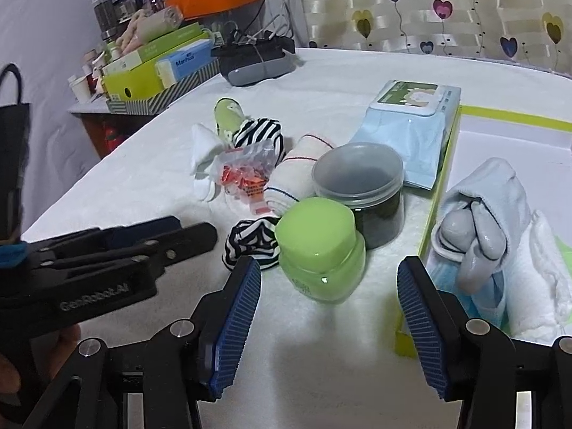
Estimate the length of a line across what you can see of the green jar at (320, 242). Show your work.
Actual size ≈ 7.3 cm
Opposite edges: (314, 197), (329, 303)
Size in the image = √((329 - 314)² + (303 - 197)²) = 107 px
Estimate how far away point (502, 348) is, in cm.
6.5
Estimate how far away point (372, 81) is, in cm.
51.5
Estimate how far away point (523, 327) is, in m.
0.143
